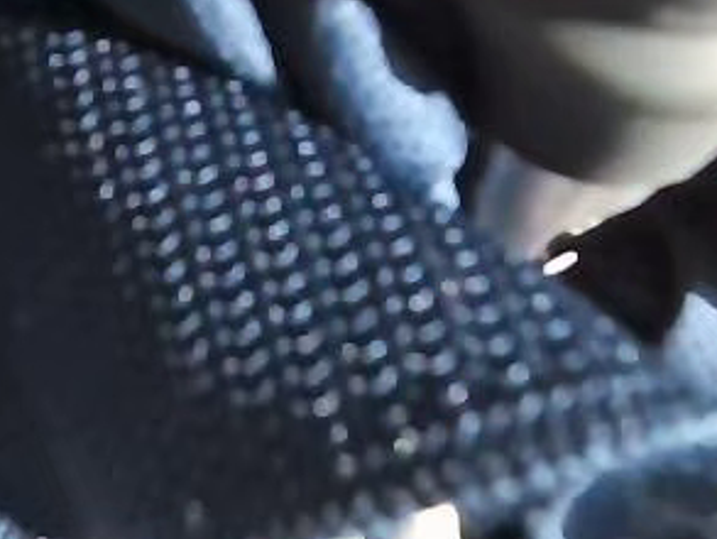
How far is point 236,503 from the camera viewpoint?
0.201 ft

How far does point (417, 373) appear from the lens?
6.7 cm

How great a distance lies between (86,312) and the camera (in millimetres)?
62

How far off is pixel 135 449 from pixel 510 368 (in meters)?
0.032

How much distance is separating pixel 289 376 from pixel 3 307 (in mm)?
26

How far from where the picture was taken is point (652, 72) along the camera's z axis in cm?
7.6

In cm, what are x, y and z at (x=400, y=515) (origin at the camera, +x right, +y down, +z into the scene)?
(0.3, 1.8, 6.2)

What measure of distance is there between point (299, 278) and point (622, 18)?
0.121 ft

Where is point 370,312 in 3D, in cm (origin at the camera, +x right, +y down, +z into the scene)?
(0.1, 0.4, 6.9)

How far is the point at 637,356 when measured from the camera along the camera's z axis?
71 millimetres

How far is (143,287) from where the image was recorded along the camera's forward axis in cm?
6.2

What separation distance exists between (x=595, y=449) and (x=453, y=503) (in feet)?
0.042

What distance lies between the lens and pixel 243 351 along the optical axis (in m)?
0.065

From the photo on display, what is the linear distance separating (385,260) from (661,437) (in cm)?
2.6

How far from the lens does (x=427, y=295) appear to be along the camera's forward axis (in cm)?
7.0

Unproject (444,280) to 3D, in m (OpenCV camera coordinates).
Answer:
(0.007, 0.001, 0.071)

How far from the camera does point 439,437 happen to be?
2.55 inches
